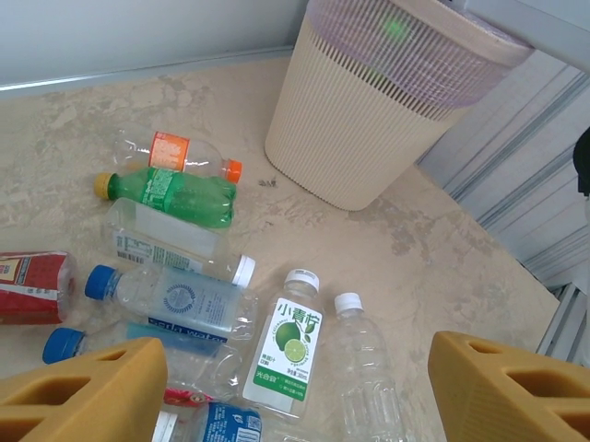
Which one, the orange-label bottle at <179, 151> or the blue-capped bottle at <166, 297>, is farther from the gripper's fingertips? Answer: the orange-label bottle
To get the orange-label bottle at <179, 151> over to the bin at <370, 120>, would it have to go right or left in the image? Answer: right
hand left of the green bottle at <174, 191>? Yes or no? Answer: no
